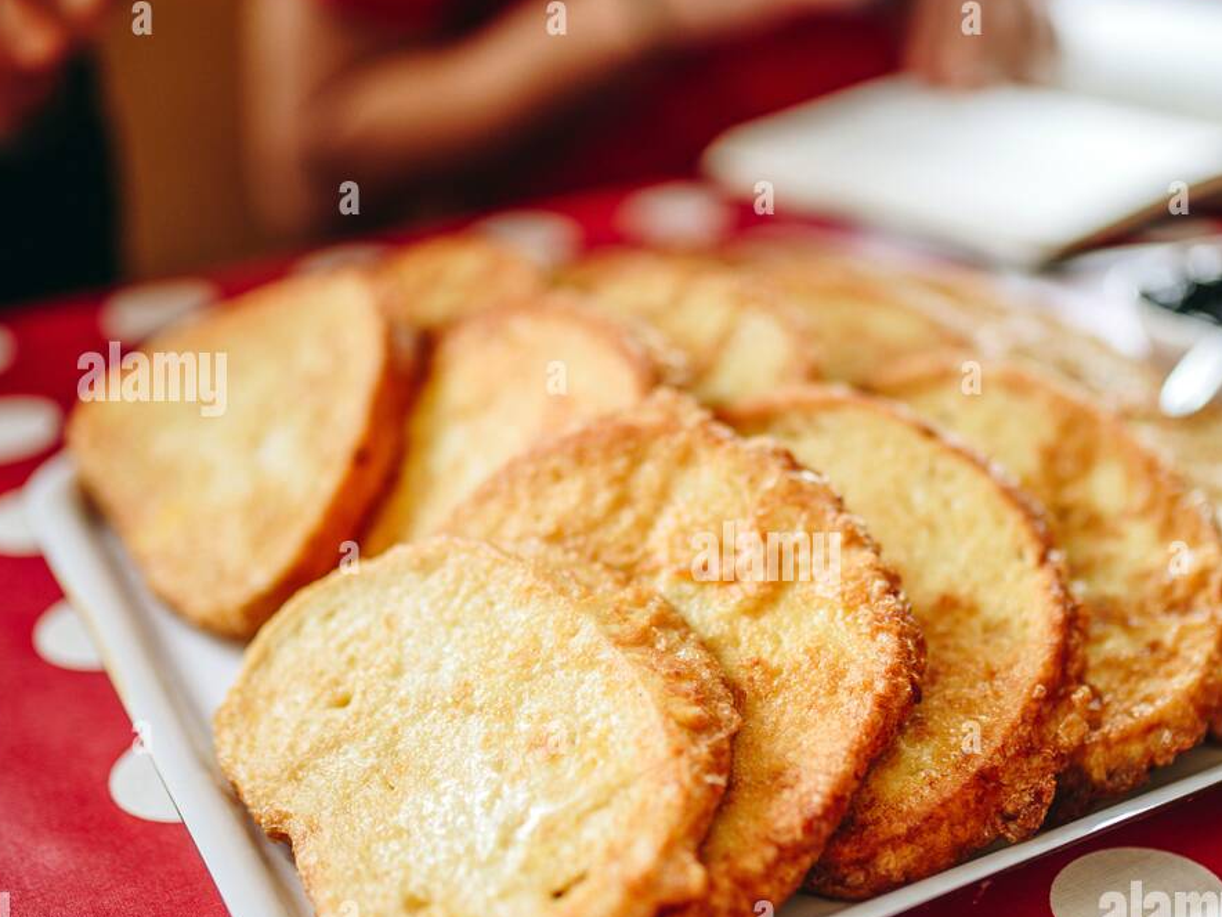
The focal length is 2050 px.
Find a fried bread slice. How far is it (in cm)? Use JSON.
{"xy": [749, 616], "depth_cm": 52.7}
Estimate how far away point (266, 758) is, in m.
0.524
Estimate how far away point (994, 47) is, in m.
0.945
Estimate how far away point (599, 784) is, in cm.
47.7
